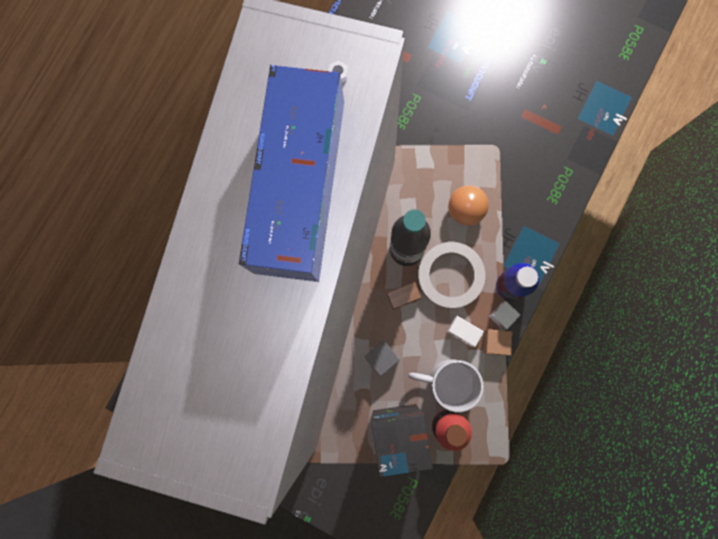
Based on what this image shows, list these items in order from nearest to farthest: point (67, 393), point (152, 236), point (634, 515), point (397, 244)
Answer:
point (397, 244), point (634, 515), point (152, 236), point (67, 393)

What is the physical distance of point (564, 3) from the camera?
109.5 cm

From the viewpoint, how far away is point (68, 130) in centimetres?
86.7

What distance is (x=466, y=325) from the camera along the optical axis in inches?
38.93

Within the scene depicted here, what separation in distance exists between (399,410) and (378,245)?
284 mm

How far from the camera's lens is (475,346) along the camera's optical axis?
0.984m

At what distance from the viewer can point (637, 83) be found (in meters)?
1.070

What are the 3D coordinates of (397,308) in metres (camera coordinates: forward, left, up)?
(1.026, -0.066, -0.066)

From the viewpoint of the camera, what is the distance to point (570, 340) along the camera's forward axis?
1.766 m

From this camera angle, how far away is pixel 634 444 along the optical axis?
3.543 feet

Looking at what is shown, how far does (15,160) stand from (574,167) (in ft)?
2.857

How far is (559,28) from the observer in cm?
108.9

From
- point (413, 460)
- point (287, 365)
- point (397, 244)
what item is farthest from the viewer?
point (397, 244)

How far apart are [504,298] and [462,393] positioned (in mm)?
175

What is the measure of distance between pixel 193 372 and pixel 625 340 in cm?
108.2

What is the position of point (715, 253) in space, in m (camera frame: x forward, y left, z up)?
(1.149, -0.679, 0.031)

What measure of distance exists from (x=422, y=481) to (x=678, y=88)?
1.671 m

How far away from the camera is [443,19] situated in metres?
1.099

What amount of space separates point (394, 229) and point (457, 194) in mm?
162

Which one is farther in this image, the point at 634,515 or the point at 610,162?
the point at 610,162

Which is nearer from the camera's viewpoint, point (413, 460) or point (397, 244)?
point (413, 460)

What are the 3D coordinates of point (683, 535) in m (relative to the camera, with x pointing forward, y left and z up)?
(0.818, -0.441, -0.360)
